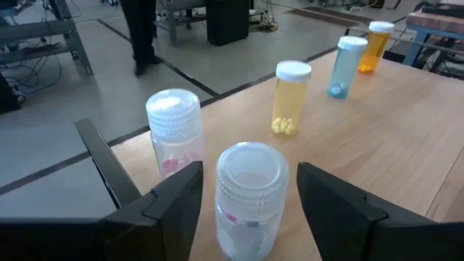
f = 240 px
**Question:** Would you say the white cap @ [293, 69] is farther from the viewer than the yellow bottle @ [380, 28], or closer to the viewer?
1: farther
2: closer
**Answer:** 2: closer

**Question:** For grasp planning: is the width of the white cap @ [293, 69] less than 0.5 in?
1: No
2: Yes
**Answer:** 1: No

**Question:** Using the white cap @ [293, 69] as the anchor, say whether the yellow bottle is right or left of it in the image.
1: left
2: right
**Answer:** 2: right

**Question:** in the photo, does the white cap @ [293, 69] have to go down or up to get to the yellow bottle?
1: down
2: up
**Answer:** 2: up

